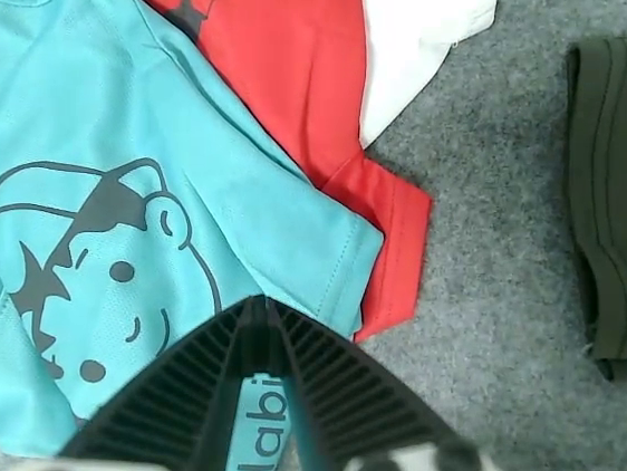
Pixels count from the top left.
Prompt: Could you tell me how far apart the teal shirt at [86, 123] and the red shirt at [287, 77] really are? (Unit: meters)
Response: About 0.089 m, straight-line.

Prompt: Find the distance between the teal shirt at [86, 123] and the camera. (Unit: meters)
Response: The teal shirt at [86, 123] sits about 0.213 m away.

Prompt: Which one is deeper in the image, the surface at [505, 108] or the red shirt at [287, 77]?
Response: I think the surface at [505, 108].

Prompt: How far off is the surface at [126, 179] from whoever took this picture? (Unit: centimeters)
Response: Looks like 21.4 cm.

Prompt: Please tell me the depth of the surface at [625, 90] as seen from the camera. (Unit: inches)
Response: Estimated at 9.0 in.

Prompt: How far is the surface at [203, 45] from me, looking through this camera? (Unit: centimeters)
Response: About 21.0 cm from the camera.

